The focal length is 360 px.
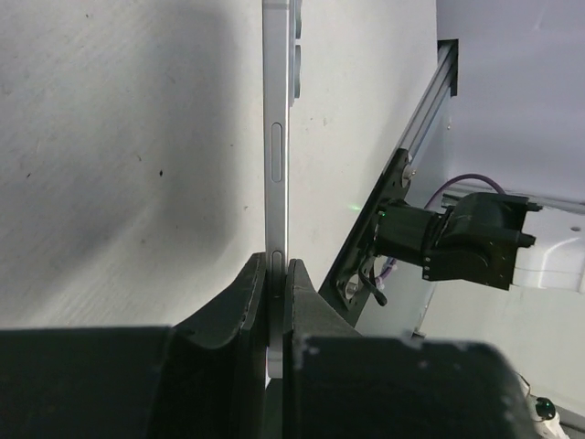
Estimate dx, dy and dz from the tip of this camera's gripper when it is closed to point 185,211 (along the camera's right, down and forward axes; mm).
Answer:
(-50, -23, 37)

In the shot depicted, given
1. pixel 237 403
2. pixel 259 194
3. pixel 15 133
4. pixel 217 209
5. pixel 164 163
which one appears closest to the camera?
pixel 237 403

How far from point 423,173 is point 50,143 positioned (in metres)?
0.507

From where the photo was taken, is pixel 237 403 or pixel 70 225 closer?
pixel 237 403

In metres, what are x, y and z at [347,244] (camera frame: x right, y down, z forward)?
(0.060, 0.022, 0.376)

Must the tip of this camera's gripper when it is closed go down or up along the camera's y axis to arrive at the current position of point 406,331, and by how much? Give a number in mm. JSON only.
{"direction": "down", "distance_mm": 203}

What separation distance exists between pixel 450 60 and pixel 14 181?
1.841ft

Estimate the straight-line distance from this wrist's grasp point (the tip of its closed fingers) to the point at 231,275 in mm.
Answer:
89

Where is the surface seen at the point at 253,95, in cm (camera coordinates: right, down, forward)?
(-2.1, -7.4, 20.8)

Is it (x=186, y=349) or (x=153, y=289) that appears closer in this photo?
(x=186, y=349)

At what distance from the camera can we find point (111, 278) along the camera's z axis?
0.161 meters

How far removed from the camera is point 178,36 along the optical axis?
0.524ft

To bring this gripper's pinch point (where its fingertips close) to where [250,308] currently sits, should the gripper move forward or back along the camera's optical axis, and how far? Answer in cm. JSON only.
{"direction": "back", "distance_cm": 5.9}

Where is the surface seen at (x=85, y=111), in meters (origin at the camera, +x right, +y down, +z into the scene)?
(-0.078, -0.043, 0.135)

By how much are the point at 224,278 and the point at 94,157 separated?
10.9 centimetres

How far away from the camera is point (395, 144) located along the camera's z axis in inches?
16.51

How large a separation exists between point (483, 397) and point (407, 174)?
44.1 centimetres

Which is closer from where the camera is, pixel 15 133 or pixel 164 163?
pixel 15 133

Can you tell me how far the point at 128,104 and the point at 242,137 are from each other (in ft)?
0.236

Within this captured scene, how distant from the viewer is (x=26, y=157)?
0.404 feet

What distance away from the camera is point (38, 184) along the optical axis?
128mm

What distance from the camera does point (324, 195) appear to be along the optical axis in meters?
0.307

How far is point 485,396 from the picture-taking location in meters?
0.031

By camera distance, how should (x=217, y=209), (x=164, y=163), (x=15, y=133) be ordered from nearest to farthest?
(x=15, y=133) → (x=164, y=163) → (x=217, y=209)

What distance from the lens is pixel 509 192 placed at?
65.8 cm

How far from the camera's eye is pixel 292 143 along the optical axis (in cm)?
24.9

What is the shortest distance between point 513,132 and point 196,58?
575mm
